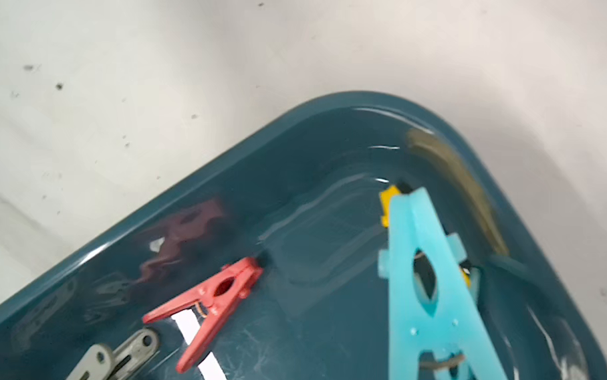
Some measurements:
In the comparison between the point at <43, 373> and the point at <218, 195>, the closer to the camera is the point at <218, 195>.
Between the point at <539, 96> and the point at <43, 118>, the greater distance from the camera belongs to the point at <43, 118>.
Seen from the camera, the point at <594, 61> lies at a depth of 198 millimeters.
